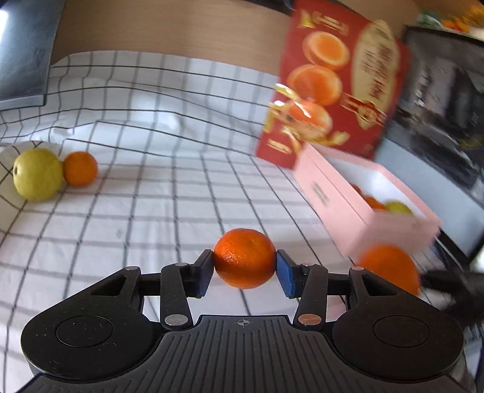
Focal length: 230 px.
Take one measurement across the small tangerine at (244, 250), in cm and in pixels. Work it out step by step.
Real span ≈ 4.1 cm
Endpoints: (244, 228), (244, 289)
Span in the image = 289 − 228 = 61 px
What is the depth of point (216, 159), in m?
0.380
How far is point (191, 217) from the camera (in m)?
0.239
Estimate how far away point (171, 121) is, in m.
0.335
